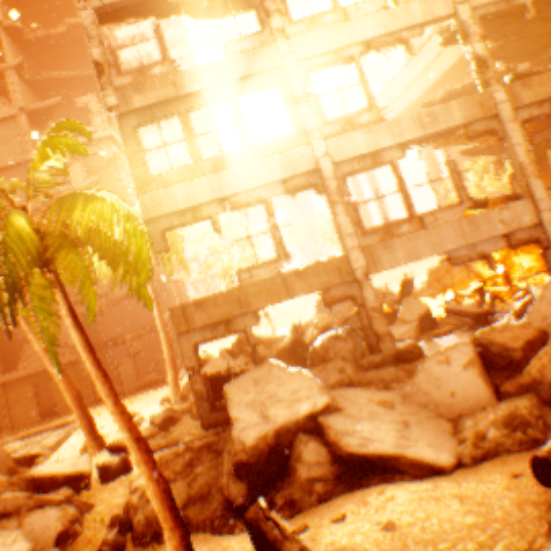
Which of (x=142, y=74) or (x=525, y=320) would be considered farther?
(x=142, y=74)

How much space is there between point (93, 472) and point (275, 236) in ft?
30.1

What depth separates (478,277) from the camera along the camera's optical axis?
29.5 metres

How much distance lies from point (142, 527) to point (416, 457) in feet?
20.9

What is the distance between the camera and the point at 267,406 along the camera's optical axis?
49.1 ft

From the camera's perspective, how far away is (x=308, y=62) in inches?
684

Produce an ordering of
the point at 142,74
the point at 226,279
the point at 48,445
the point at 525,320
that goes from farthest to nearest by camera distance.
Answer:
the point at 226,279, the point at 48,445, the point at 142,74, the point at 525,320

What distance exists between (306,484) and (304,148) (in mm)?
8111

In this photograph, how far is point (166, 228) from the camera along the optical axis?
56.5 ft

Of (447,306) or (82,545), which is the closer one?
(82,545)

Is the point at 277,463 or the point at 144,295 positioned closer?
the point at 144,295

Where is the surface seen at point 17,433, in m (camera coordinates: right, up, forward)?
(-15.01, -8.63, 39.23)

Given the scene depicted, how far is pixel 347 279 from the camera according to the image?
685 inches

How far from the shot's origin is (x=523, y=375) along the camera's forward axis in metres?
14.2

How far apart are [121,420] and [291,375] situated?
15.9 ft

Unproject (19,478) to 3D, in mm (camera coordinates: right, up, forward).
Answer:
(-6842, -5118, 18251)

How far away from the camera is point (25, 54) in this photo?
4409 centimetres

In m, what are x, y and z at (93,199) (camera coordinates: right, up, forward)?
(-3.26, 1.40, 11.37)

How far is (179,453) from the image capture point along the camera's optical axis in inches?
641

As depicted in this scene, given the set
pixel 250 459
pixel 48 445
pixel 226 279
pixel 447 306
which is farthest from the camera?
pixel 226 279

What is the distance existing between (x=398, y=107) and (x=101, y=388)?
62.4 metres

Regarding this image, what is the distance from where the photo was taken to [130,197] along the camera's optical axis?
4333cm

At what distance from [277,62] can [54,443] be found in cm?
1805
